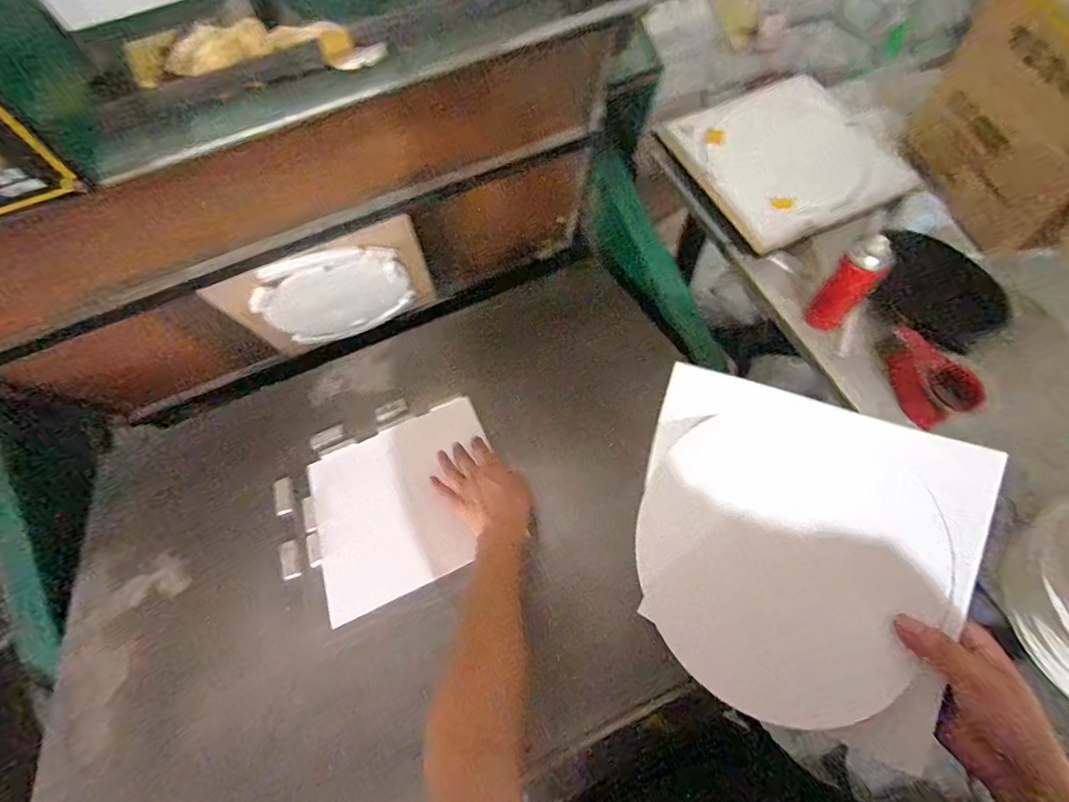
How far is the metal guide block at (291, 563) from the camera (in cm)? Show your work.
Edges: (288, 540), (293, 579)
Real size ≈ 5.2 cm
Size in pixels = √((293 − 288)² + (579 − 540)²) = 39 px
Focal length ≈ 500 px
Depth = focal length × real size ÷ size in pixels = 500 × 5.2 ÷ 39 = 66.7 cm
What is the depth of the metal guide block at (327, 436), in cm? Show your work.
Edges: (310, 446), (344, 430)
Real size ≈ 6.1 cm
Size in pixels = √((344 − 310)² + (446 − 430)²) = 38 px
Depth = focal length × real size ÷ size in pixels = 500 × 6.1 ÷ 38 = 80.3 cm
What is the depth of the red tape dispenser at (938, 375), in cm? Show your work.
Edges: (882, 343), (977, 409)
Real size ≈ 18.4 cm
Size in pixels = √((977 − 882)² + (409 − 343)²) = 116 px
Depth = focal length × real size ÷ size in pixels = 500 × 18.4 ÷ 116 = 79.3 cm
